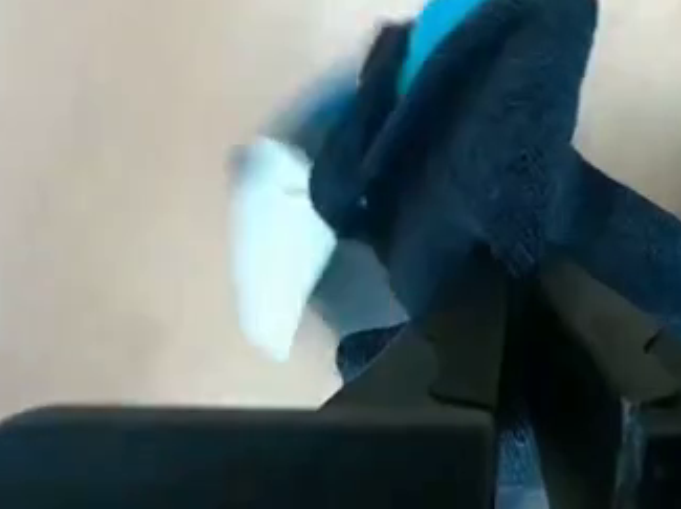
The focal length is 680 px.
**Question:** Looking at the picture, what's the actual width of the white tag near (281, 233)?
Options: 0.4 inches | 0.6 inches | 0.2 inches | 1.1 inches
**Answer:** 1.1 inches

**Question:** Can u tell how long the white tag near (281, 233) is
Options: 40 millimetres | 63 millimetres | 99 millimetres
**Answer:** 63 millimetres

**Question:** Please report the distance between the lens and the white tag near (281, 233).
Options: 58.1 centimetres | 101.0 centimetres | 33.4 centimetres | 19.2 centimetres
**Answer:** 19.2 centimetres

